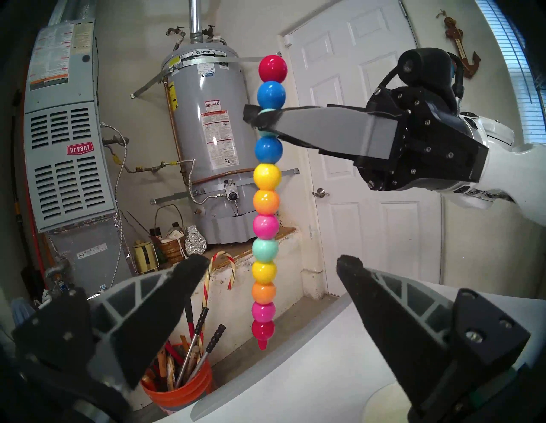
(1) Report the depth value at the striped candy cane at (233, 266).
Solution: I'd say 114.6 centimetres.
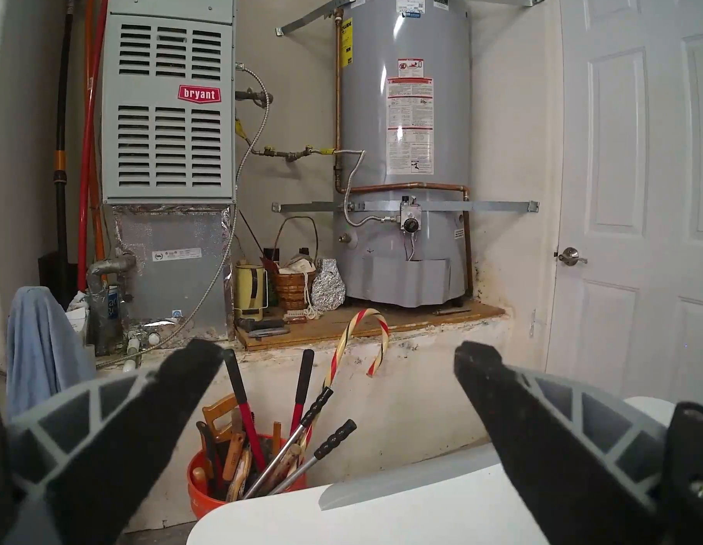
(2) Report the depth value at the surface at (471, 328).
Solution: I'd say 154.0 centimetres.
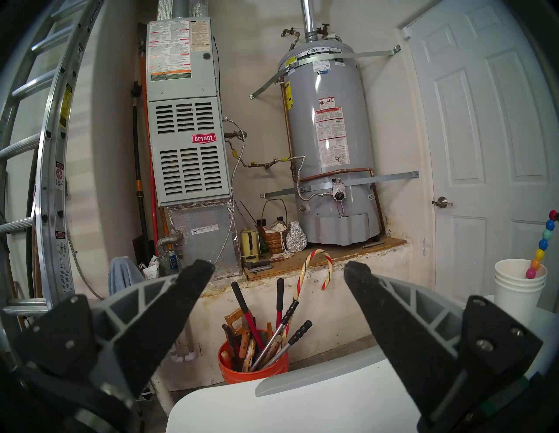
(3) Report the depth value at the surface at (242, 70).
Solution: I'd say 175.7 centimetres.
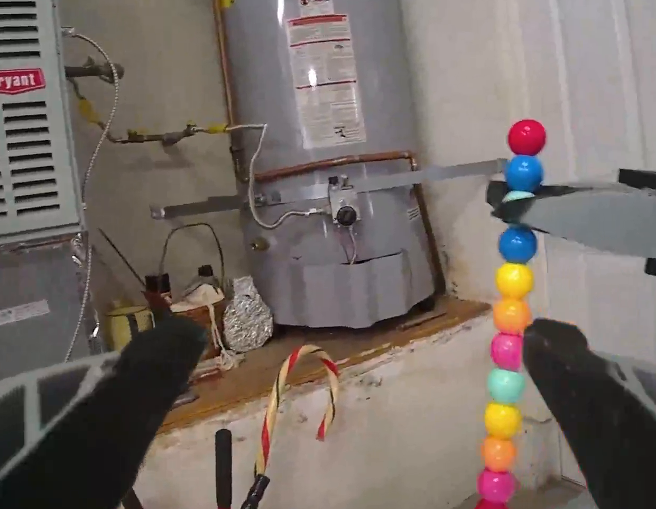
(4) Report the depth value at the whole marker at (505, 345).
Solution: I'd say 22.3 centimetres.
